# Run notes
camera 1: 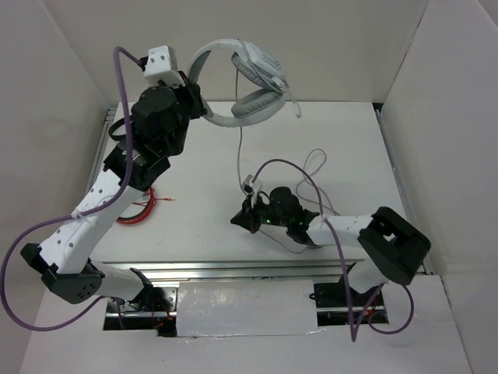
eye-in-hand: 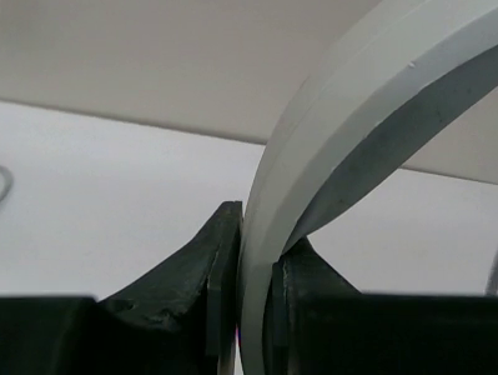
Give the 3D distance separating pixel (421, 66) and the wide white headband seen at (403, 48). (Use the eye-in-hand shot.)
0.005 metres
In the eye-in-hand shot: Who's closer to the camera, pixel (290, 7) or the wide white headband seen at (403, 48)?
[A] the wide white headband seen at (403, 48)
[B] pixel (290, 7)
[A]
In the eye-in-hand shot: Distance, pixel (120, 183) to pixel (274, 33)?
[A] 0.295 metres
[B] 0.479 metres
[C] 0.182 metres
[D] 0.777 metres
[A]
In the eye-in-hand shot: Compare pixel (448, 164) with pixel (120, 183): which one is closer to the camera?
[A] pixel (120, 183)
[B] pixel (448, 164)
[A]
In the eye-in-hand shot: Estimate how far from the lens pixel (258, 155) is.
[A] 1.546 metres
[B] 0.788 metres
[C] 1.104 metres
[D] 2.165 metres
[B]
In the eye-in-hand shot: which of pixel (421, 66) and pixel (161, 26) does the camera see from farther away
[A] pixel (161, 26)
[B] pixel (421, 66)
[A]
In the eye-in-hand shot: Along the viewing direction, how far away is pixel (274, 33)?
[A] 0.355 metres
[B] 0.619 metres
[B]
